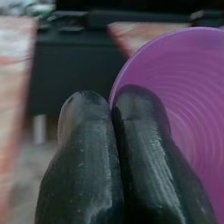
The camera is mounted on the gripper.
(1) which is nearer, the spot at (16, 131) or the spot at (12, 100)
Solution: the spot at (16, 131)
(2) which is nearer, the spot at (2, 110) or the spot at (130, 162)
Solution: the spot at (130, 162)
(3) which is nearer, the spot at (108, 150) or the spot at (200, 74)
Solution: the spot at (108, 150)
